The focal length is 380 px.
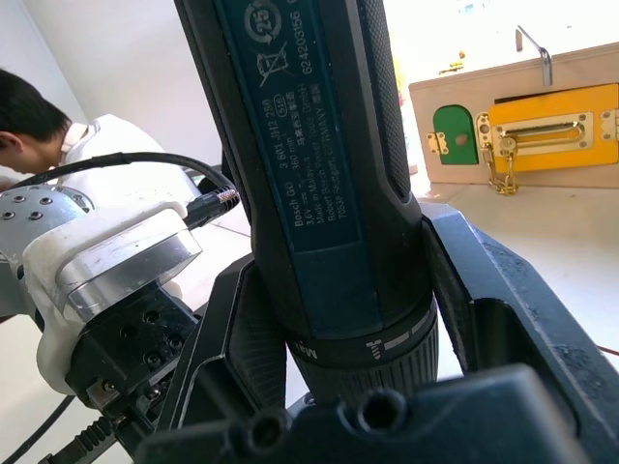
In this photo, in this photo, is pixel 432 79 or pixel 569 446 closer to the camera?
pixel 569 446

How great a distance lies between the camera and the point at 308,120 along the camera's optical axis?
61mm

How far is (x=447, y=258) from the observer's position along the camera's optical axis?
0.064 metres

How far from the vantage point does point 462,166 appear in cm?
42.1

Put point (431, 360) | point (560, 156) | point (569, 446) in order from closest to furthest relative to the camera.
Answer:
1. point (569, 446)
2. point (431, 360)
3. point (560, 156)

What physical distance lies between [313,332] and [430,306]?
0.085 feet

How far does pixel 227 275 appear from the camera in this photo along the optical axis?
80mm

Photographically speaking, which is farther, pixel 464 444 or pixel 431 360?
pixel 431 360

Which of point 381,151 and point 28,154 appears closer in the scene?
point 381,151

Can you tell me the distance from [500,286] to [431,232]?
0.017 metres

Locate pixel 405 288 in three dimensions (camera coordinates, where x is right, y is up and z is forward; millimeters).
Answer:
(19, -12, 74)

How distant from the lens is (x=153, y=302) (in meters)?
0.137

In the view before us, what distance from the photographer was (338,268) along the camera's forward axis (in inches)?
2.74

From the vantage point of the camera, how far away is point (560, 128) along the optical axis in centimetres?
33.1

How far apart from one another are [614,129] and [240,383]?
38.2 cm

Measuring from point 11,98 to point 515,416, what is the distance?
1.112 meters

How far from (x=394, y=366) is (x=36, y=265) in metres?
0.102

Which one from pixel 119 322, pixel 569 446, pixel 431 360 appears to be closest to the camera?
pixel 569 446

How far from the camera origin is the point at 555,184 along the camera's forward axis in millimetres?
374

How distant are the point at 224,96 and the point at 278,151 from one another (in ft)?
0.042

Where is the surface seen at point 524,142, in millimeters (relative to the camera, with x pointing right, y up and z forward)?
(204, 82, 354)

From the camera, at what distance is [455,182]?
17.36 inches

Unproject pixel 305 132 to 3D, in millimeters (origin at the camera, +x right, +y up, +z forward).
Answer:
(-1, 16, 61)
